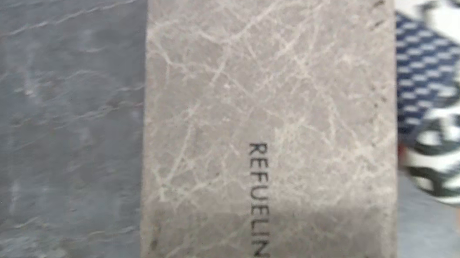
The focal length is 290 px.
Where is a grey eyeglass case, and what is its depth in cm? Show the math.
Position in the image: (270, 83)
Endpoints: (143, 155), (395, 155)
Span in pixels = 395 - 143 = 252 px
True span: about 6.4 cm
Distance = focal length * true span / span in pixels = 290 * 6.4 / 252 = 7.4 cm
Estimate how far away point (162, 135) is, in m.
0.075
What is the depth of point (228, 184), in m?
0.073
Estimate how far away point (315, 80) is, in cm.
7.5
